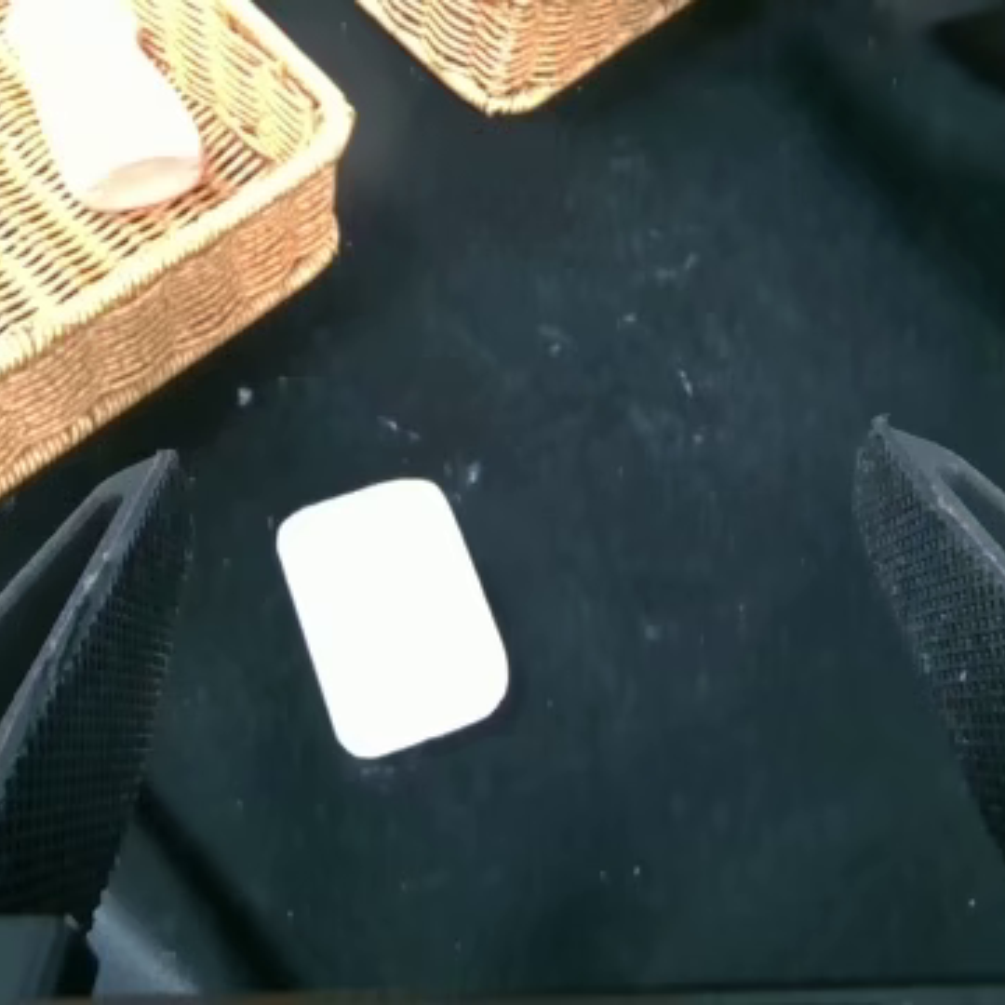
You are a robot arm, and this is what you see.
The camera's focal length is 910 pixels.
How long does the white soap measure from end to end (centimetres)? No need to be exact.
8
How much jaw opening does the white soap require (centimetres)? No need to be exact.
6
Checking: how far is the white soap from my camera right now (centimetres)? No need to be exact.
30
